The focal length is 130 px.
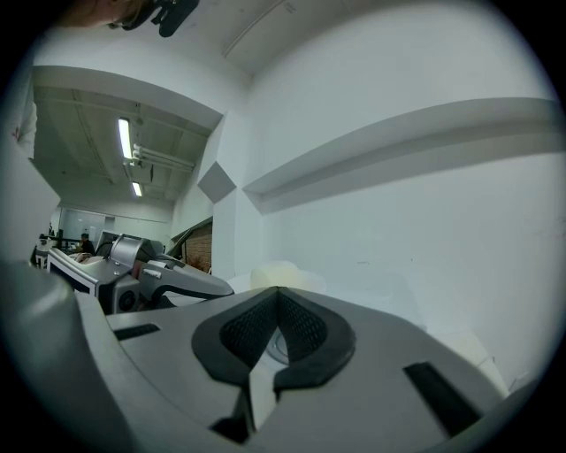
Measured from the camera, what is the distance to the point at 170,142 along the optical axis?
2151mm

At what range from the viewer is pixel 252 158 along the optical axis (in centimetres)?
77.9

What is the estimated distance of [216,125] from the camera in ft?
3.129

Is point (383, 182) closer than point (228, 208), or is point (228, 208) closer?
point (383, 182)

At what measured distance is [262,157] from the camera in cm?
70.8

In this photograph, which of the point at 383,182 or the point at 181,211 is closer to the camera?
the point at 383,182

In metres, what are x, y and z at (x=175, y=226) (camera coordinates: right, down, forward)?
(-3.220, 0.143, 3.406)

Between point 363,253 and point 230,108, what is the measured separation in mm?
1422

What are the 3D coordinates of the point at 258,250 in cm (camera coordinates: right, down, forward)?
(-14.9, 18.1, 82.7)

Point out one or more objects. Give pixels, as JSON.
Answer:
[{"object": "food", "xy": [275, 273]}]

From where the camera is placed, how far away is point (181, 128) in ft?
5.830

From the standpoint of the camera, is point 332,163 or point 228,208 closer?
point 332,163

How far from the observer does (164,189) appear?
12.335 ft

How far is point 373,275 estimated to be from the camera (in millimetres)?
423

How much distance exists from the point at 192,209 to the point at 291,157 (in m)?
2.051

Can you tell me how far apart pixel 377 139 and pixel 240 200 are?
758 millimetres

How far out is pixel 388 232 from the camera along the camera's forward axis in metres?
0.412

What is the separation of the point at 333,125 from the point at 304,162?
0.201 m
